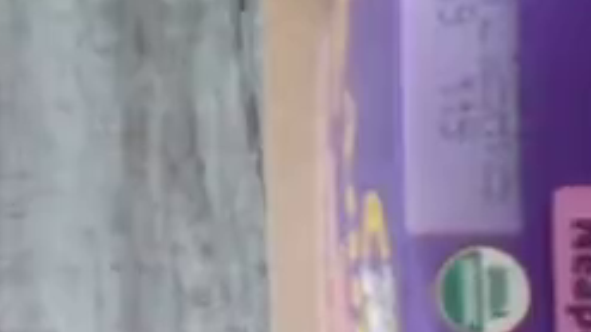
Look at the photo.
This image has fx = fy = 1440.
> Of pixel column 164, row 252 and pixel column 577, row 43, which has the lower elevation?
Pixel column 164, row 252
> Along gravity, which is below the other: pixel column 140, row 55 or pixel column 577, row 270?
Pixel column 140, row 55
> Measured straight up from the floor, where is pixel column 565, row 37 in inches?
Roughly 10.9 inches
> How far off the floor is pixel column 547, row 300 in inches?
Roughly 10.8 inches
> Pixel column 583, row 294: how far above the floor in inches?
Roughly 10.9 inches
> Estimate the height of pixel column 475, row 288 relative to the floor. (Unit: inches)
Roughly 10.8 inches
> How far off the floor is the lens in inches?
Roughly 16.9 inches
